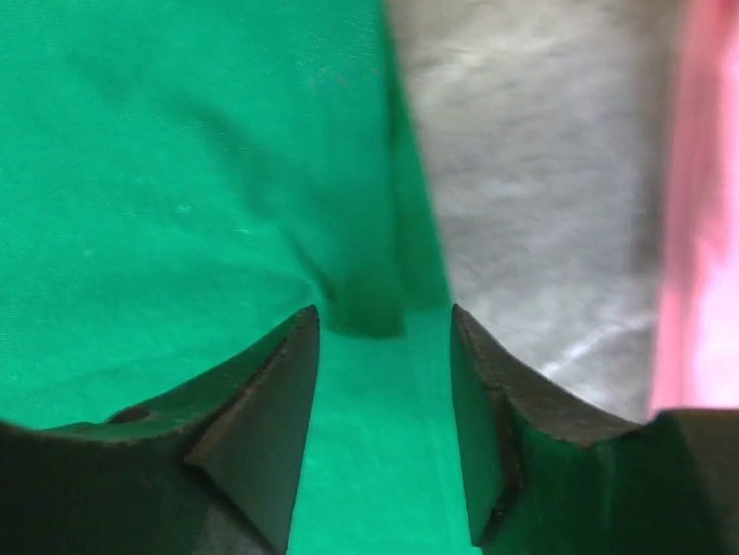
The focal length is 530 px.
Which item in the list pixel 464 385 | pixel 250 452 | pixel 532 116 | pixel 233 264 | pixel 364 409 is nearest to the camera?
pixel 250 452

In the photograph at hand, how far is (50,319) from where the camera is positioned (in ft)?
0.56

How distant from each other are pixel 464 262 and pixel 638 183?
0.06m

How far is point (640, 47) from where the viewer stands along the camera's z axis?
5.36 inches

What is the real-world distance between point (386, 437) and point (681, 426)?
0.17 metres

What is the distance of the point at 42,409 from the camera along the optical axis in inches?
7.29

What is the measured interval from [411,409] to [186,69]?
0.13m

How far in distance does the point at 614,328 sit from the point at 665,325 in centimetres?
1.6

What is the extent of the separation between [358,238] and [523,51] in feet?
0.23

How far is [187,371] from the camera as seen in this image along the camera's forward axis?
0.18 m

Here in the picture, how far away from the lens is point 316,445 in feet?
0.63

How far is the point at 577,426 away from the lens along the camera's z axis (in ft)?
0.23

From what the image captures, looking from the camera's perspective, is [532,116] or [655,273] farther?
[655,273]

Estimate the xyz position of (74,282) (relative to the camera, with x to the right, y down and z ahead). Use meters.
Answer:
(-0.090, 0.002, 0.165)

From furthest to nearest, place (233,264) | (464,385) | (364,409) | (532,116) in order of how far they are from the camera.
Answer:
1. (364,409)
2. (233,264)
3. (532,116)
4. (464,385)

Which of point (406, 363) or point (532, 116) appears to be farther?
point (406, 363)

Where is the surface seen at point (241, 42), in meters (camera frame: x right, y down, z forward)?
(-0.033, -0.061, 0.136)

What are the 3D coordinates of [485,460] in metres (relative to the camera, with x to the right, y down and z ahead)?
(0.019, 0.030, 0.086)

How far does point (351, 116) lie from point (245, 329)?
7.7cm

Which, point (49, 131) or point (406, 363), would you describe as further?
point (406, 363)

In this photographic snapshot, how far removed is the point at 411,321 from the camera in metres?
0.17

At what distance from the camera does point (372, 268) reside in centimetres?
16.3

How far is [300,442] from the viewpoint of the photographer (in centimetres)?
12.7
